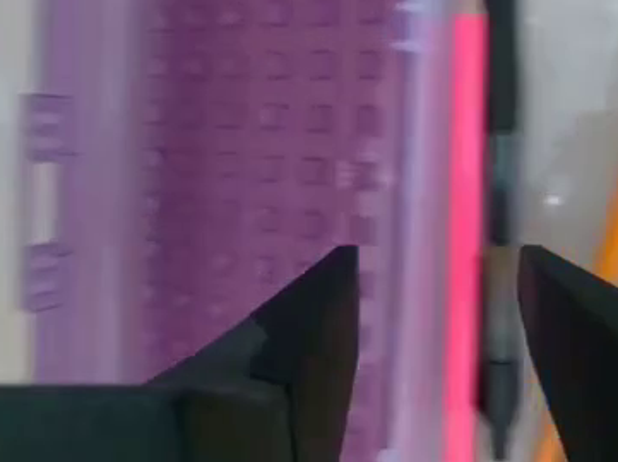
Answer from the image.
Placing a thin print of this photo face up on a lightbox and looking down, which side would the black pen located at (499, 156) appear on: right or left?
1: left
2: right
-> 2
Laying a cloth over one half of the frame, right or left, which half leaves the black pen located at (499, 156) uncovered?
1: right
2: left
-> 2
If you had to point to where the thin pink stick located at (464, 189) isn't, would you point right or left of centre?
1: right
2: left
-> 2
